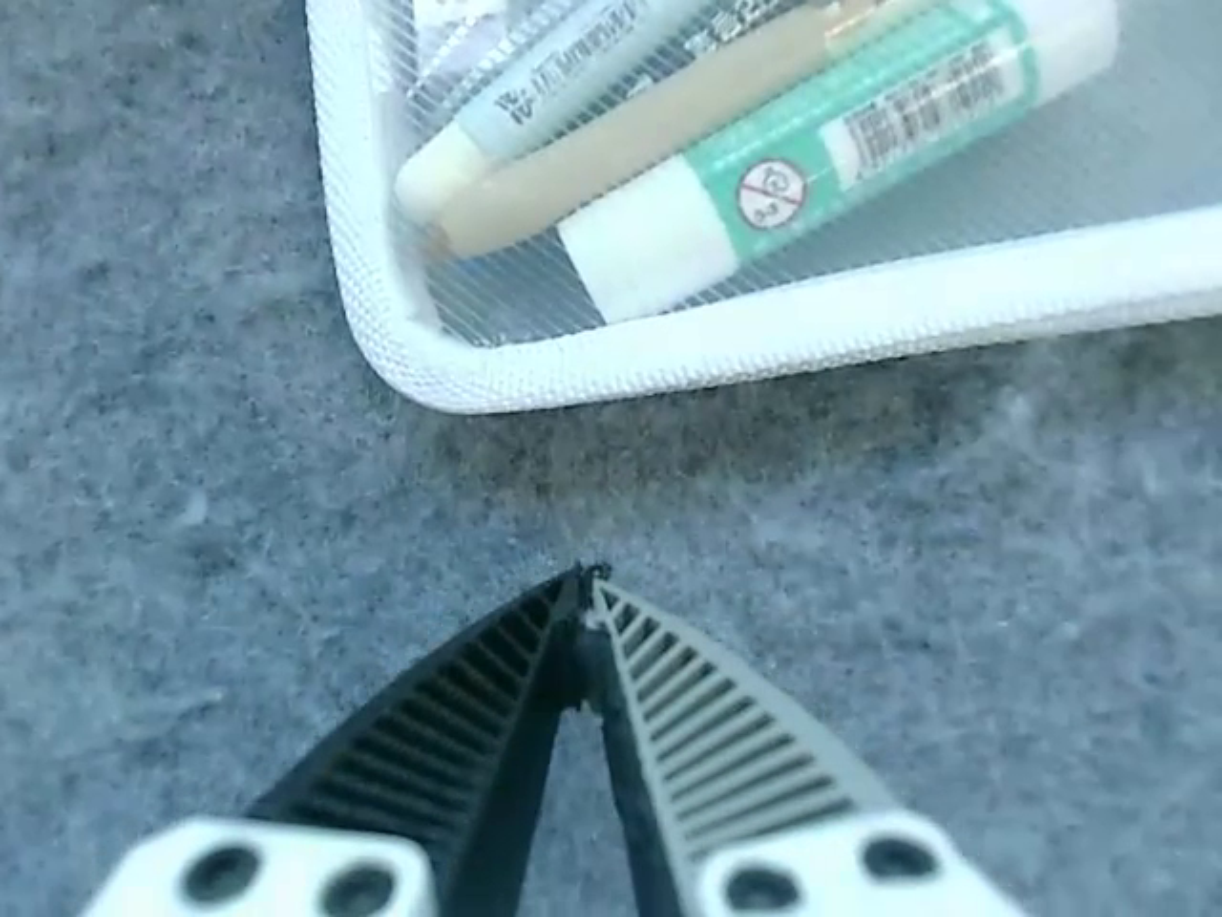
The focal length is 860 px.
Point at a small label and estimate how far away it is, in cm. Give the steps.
Position in the image: (944, 81)
Opposite edges: (714, 203), (1026, 36)
Span in pixels = sqrt((1026 - 714)^2 + (203 - 36)^2) = 354 px
Actual span: about 4.7 cm
Distance from the camera = focal length * actual span / span in pixels = 860 * 4.7 / 354 = 11.4 cm
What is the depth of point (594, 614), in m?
0.123
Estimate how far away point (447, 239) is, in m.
0.131
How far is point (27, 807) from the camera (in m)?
0.156
